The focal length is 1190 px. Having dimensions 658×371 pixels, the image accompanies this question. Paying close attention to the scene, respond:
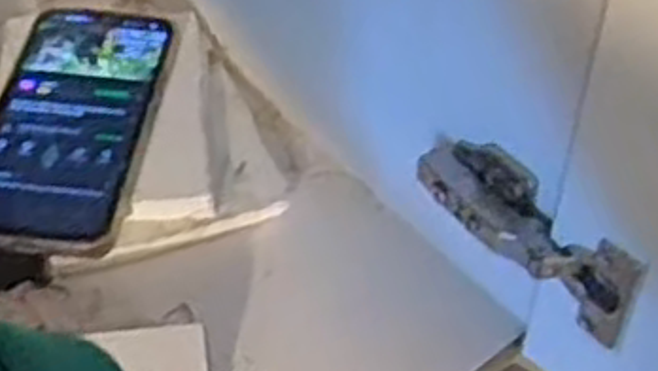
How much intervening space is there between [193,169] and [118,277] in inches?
2.64

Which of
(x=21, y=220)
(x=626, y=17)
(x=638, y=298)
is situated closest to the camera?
(x=626, y=17)

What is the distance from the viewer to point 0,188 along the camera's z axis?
0.601 m

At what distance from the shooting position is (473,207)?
541 millimetres

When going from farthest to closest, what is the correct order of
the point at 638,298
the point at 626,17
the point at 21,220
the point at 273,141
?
1. the point at 273,141
2. the point at 21,220
3. the point at 638,298
4. the point at 626,17

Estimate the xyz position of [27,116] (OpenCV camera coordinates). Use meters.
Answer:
(-0.155, -0.036, 0.632)

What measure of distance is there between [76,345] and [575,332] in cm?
33.3

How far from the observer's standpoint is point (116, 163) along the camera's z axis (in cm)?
61.2

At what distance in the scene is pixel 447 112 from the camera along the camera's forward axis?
560mm

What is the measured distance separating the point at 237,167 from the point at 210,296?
0.076 m

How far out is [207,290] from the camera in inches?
23.83

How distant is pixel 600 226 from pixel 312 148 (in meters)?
0.225

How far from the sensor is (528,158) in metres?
0.521

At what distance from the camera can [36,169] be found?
1.999ft

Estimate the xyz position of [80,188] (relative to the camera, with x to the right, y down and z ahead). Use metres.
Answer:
(-0.122, 0.001, 0.603)

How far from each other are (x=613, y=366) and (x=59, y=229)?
27.2cm

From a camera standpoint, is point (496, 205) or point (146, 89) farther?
point (146, 89)

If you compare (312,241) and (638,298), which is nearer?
(638,298)

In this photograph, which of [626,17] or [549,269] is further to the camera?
[549,269]

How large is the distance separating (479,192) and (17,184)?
0.754 ft

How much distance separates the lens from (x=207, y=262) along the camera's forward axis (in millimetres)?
617

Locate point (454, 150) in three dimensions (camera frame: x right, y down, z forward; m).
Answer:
(0.059, -0.017, 0.561)

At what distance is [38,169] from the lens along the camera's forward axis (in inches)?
24.00
